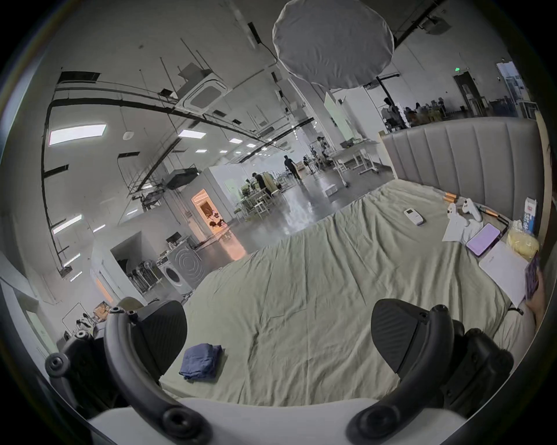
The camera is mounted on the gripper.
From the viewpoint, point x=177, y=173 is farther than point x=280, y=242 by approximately 472 cm.
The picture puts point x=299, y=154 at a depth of 706 cm.
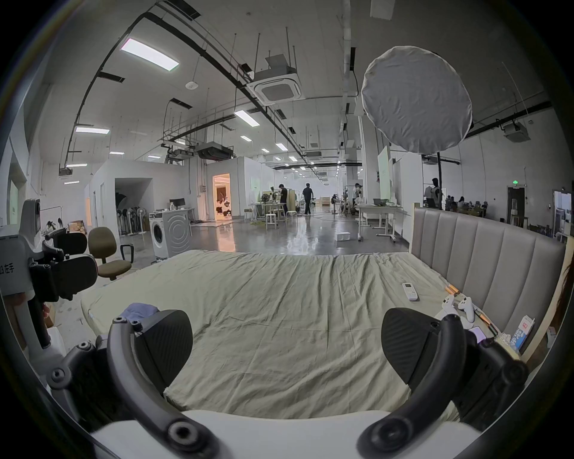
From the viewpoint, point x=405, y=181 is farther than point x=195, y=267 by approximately 176 cm.
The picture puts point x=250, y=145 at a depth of 759 cm.
